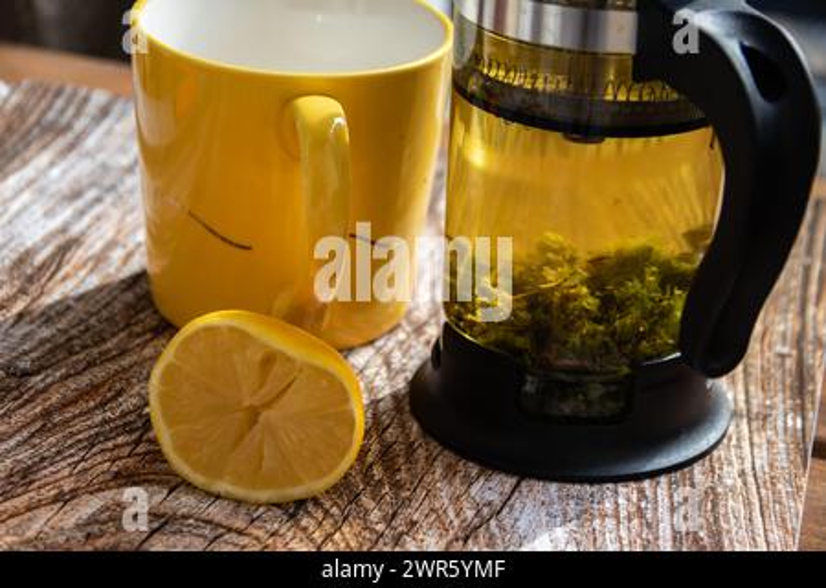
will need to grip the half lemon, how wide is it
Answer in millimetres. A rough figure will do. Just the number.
63
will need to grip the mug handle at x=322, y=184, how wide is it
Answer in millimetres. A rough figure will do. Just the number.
14
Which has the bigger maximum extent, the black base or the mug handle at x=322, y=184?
black base
